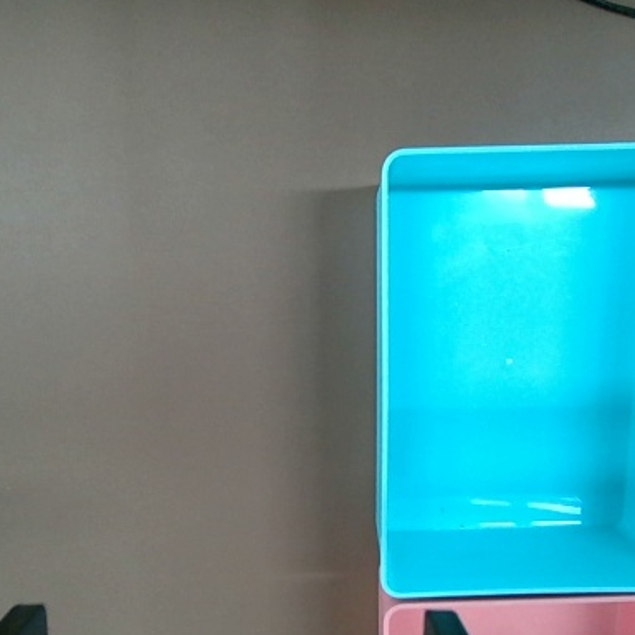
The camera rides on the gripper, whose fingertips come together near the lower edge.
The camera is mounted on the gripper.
Which way and how far, horizontally and vertically, to line the fingers up with the blue bin seen at (382, 356)? Reply in plain English. Answer: 84 mm right and 50 mm up should do it.
tcp to the blue bin seen at (382, 356) along the approach axis, how far
Reply in plain English. Answer: I'd say 301 mm.
